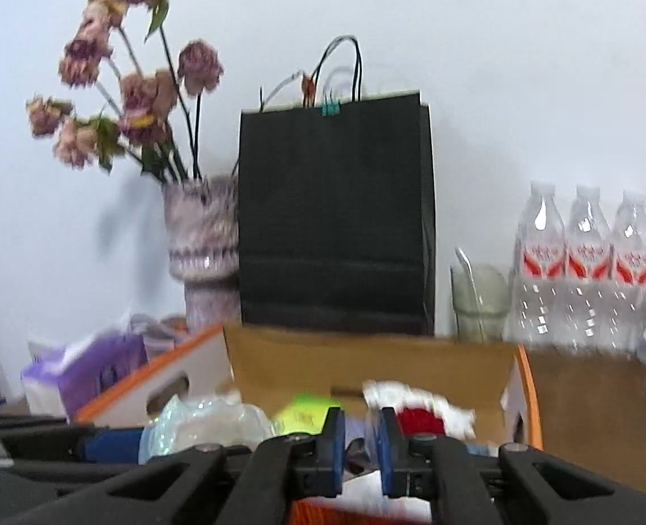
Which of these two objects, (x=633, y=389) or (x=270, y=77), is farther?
(x=270, y=77)

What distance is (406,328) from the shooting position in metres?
0.503

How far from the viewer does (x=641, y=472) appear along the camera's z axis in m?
0.250

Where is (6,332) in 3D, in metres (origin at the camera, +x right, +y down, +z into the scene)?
(-1.177, 0.205, 1.219)

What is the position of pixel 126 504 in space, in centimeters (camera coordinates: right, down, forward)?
(-3.5, 4.0, 5.8)

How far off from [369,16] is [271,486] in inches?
25.29

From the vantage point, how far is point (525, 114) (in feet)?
1.649

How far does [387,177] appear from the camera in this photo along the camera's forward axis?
0.482 metres

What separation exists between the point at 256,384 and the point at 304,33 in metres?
0.522

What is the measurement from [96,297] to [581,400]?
1.000 meters

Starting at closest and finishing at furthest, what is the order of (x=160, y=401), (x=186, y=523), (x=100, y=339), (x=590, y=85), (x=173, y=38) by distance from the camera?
(x=186, y=523)
(x=160, y=401)
(x=100, y=339)
(x=590, y=85)
(x=173, y=38)

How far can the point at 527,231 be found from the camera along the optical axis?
0.494 metres

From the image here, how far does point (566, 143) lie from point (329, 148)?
1.042 ft

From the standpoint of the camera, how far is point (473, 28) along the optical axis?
0.503 metres

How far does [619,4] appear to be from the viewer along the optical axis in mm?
403

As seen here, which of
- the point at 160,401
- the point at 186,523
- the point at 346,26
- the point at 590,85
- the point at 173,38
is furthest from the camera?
the point at 173,38

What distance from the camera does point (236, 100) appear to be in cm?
66.7

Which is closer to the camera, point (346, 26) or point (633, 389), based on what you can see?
point (633, 389)

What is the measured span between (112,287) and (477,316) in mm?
781

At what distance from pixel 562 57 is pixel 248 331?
0.546 m

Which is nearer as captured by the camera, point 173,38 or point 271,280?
point 271,280

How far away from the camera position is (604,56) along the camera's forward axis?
1.428 ft

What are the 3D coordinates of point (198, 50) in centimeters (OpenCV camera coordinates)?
(-16.3, -27.6, 47.7)
